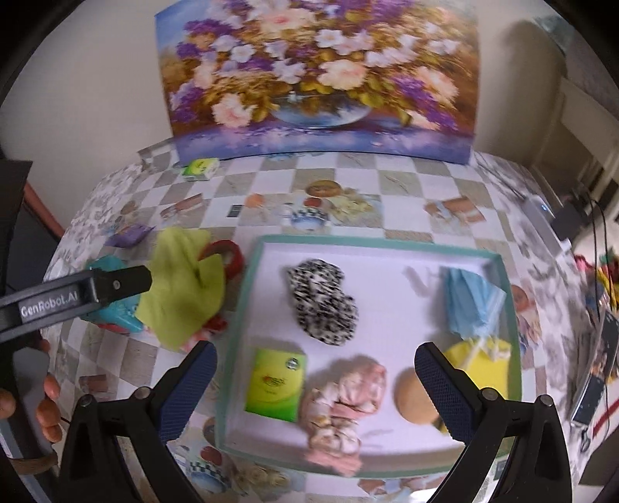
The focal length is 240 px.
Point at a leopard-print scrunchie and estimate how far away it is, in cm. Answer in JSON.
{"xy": [321, 301], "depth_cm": 21.2}
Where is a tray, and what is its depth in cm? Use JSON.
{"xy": [240, 348], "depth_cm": 23.0}
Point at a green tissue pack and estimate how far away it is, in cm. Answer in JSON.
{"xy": [276, 383], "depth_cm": 19.1}
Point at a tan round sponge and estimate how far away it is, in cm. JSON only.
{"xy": [416, 398], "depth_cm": 18.0}
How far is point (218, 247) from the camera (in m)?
0.29
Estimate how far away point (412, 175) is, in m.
0.34
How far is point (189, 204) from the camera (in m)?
0.36
